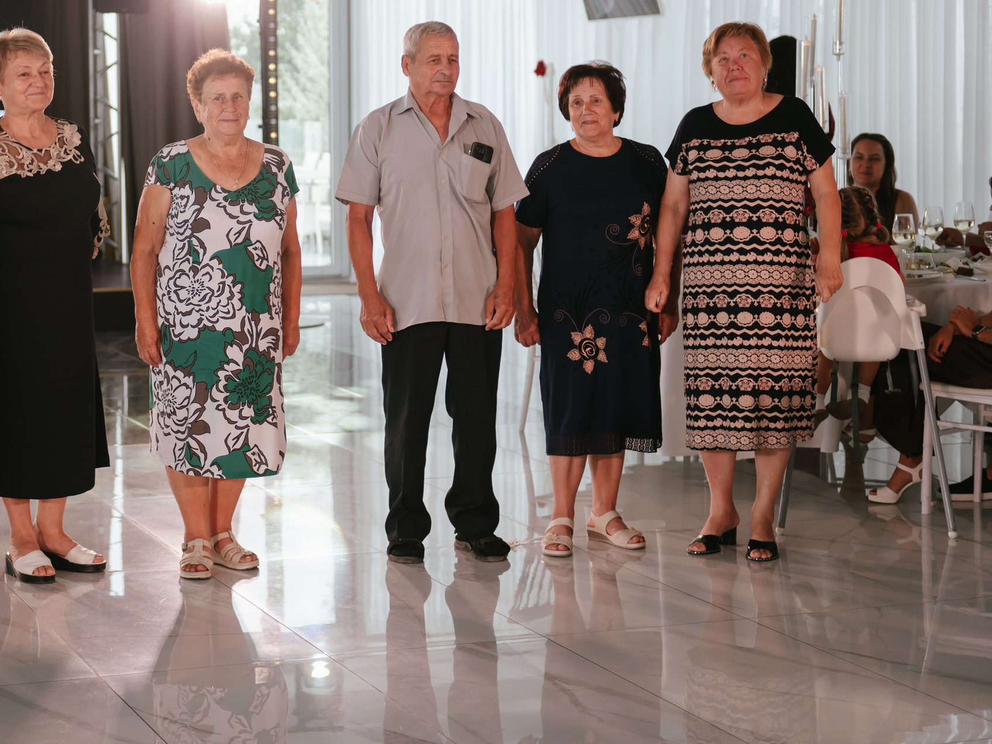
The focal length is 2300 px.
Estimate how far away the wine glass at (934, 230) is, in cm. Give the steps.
Opposite edges: (932, 205), (932, 251)
Actual size ~ 17.6 cm
Size in the image = 251 - 205 = 46 px
Depth = focal length * actual size / size in the image = 2300 * 17.6 / 46 = 880.0 cm
